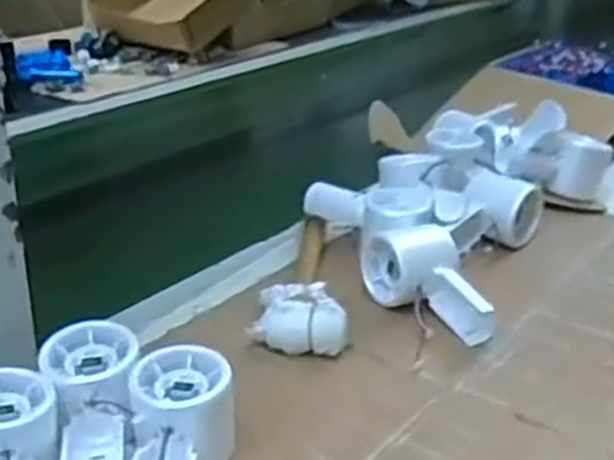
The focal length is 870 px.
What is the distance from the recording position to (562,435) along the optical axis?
0.56m

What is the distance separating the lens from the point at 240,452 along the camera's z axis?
0.52m

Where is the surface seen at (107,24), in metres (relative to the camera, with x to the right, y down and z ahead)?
(-0.319, -0.328, 1.386)

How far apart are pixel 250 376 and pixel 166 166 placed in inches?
47.23

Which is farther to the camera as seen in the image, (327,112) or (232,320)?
(327,112)

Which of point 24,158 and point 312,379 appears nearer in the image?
point 312,379

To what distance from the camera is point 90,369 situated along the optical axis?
20.58 inches

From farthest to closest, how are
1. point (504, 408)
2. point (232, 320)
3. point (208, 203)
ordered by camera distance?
point (208, 203) → point (232, 320) → point (504, 408)

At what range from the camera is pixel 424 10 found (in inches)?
71.19

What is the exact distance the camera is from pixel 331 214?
78.0 cm

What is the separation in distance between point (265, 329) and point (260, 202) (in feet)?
3.93

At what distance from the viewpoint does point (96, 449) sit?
509mm

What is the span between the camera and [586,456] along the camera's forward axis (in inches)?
21.35

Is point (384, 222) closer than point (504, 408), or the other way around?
point (504, 408)

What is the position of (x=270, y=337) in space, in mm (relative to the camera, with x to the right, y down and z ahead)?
(-25, 76, 611)

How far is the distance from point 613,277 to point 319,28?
1024 mm

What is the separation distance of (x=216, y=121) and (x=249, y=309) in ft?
3.58

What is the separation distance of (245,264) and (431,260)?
193 mm

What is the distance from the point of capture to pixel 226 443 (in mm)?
515

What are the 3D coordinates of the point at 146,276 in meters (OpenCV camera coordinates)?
(-0.306, 0.088, 1.654)

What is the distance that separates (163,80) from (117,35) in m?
0.15

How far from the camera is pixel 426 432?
552 millimetres

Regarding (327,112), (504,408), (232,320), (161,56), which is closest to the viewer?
(504,408)
